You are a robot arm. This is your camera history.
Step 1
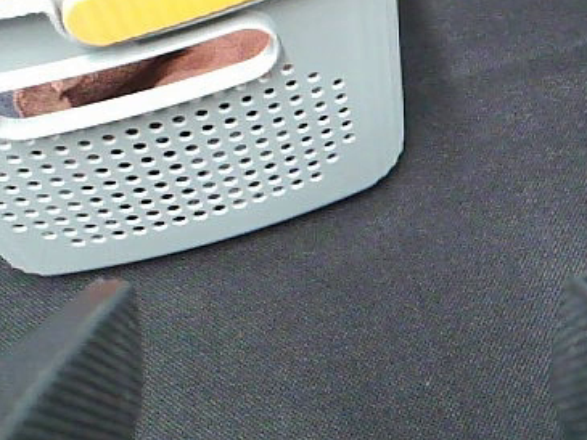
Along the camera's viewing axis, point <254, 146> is 37 cm out.
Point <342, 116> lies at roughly 37 cm from the camera.
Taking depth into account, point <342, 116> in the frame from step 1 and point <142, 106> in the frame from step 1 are 9 cm apart.
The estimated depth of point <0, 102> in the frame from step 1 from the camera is 34 cm.
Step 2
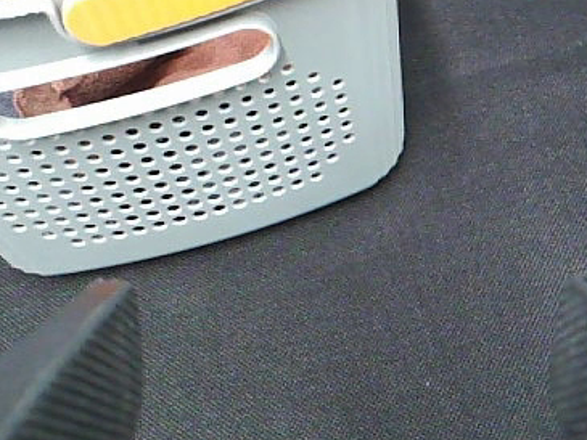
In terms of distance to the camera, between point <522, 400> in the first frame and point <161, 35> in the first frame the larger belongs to point <522, 400> in the first frame.
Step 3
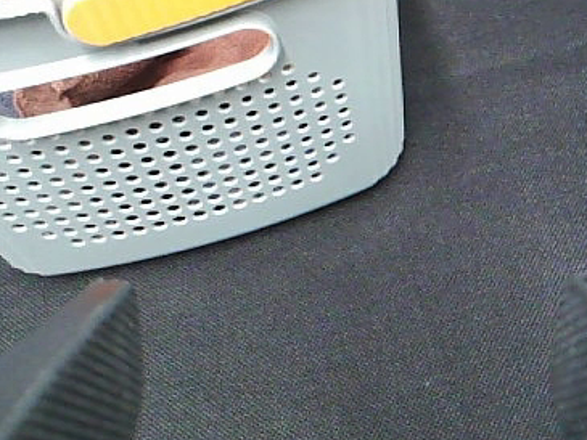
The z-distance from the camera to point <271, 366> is 39 cm.
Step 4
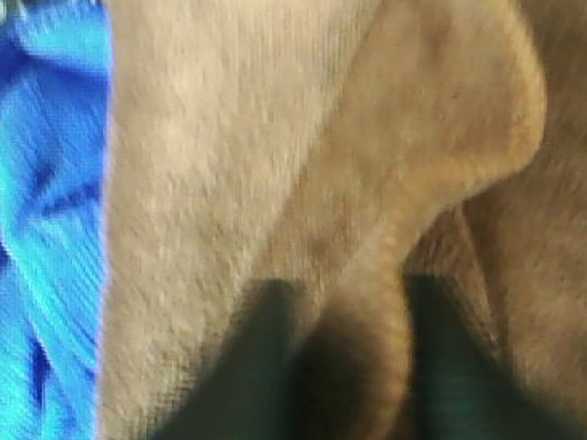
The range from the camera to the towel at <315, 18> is 16 cm.
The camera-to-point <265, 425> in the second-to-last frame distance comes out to 37 cm.
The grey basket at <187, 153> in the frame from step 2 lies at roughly 36 cm from the camera.
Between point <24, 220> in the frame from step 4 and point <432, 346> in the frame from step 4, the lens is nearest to point <432, 346> in the frame from step 4.
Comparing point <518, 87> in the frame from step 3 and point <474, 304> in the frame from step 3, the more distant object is point <518, 87> in the frame from step 3.
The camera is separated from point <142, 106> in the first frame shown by 32 cm.
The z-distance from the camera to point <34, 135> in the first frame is 33 cm.
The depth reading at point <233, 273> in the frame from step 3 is 42 cm.
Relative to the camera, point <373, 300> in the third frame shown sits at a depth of 40 cm.
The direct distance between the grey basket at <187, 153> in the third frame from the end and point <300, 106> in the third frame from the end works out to 5 cm.
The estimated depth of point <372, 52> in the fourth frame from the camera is 15 cm.
